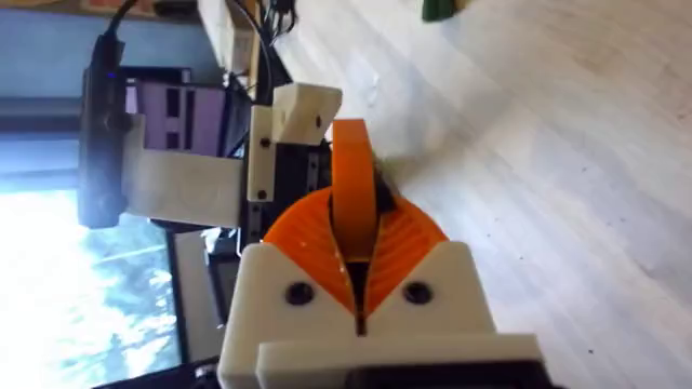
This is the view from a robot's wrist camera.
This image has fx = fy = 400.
Q1. Is the spot at (243, 98) less than 30 inches from the camera? Reply YES or NO.
A1. NO

Q2. How much further from the camera does the spot at (306, 26) appear to be than the spot at (279, 311) (inches)? A rough figure will do. Use a full sentence.
A2. The spot at (306, 26) sits deeper in the scene than the spot at (279, 311), by 23 inches.

Q3. i need the depth for the spot at (630, 237)
[inches] A rough figure will do. Use a full sentence.
A3. From the look of it, the spot at (630, 237) is 9 inches from the camera.

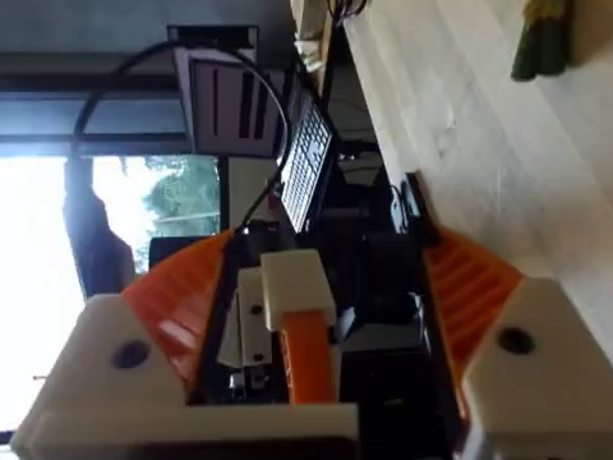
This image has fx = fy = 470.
Q4. Is the spot at (98, 141) less than 300 inches from the camera? Reply YES or NO.
A4. YES

Q5. i need the depth for the spot at (257, 106)
[inches] A rough figure will do. Use a full sentence.
A5. From the look of it, the spot at (257, 106) is 49 inches from the camera.

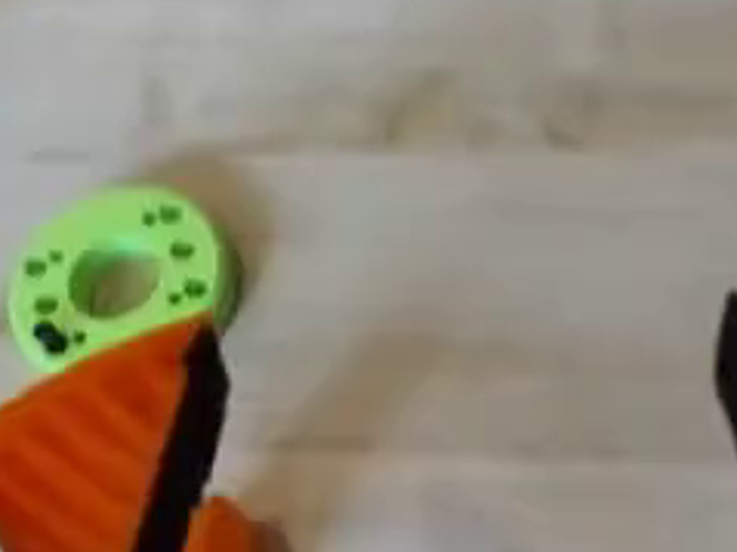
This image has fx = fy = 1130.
Q6. Is the spot at (168, 32) less than 10 inches from the camera? Reply YES or NO.
A6. NO

Q7. i need the depth for the spot at (251, 504)
[inches] A rough figure will do. Use a full sentence.
A7. From the look of it, the spot at (251, 504) is 16 inches from the camera.

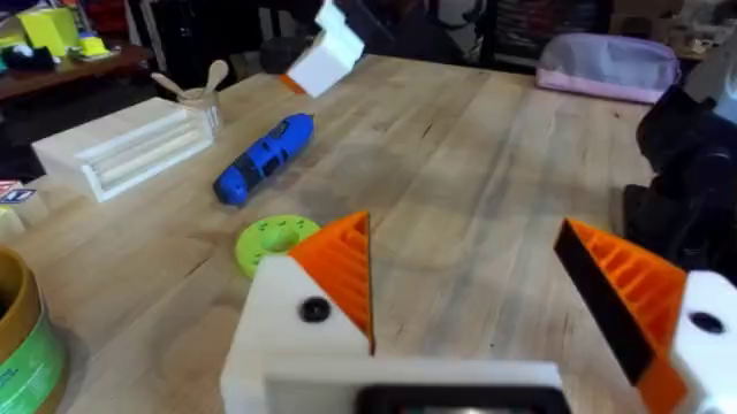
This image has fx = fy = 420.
Q8. Is the spot at (404, 246) less than 7.2 inches from the camera? Reply YES or NO.
A8. NO

Q9. i need the depth for the spot at (688, 326)
[inches] A rough figure will do. Use a full sentence.
A9. From the look of it, the spot at (688, 326) is 4 inches from the camera.

